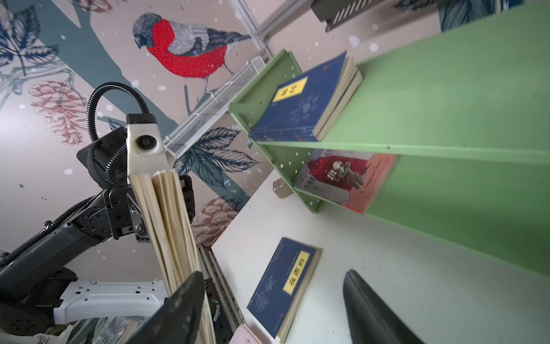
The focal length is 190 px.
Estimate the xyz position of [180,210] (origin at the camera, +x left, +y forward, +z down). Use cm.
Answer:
(7.0, 14.6, 2.9)

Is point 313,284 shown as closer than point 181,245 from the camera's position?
No

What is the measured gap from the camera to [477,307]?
270 millimetres

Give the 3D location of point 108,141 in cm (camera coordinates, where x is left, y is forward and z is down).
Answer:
(23.8, 27.7, -3.7)

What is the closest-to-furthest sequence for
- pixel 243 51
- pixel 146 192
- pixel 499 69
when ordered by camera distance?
pixel 146 192 → pixel 499 69 → pixel 243 51

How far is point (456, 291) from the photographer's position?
11.45 inches

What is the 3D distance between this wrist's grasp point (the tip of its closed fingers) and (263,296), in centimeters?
43.9

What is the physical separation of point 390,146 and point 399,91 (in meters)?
0.085

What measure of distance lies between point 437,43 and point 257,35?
67.8 centimetres

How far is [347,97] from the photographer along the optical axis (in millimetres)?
278

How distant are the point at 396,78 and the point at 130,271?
0.924 meters

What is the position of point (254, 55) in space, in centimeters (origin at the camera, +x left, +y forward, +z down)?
(8.3, 80.4, -44.2)

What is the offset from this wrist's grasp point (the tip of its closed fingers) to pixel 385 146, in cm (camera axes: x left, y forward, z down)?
(-10.8, 9.2, -7.1)

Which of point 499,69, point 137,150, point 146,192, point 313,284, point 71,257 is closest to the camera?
point 146,192

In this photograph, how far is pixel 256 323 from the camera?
444mm

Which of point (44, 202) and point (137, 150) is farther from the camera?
point (44, 202)

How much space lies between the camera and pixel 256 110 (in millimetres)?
419

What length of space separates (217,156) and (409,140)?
711 mm

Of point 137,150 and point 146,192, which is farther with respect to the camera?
point 137,150

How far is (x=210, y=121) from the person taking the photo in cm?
67.8

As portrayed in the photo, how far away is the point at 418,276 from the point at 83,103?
35.96 inches

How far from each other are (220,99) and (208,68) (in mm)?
122

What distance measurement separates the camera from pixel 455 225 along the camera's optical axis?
0.238 meters

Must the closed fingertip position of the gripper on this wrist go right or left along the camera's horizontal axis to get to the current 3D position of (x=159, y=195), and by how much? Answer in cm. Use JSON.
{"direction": "left", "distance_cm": 8.2}

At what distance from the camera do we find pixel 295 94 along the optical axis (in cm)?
34.8

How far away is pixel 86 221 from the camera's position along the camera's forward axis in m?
0.303

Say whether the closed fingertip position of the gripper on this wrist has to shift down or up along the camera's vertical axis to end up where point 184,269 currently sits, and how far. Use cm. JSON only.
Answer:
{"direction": "down", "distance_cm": 2.0}
